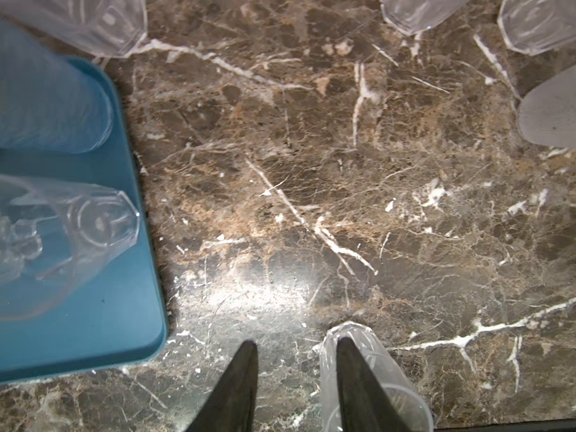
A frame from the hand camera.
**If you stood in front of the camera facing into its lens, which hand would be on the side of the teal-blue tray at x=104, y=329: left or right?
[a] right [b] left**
a

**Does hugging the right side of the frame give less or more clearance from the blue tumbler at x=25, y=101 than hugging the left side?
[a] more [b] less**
a

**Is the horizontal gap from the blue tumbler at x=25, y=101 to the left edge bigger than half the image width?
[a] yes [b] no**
b

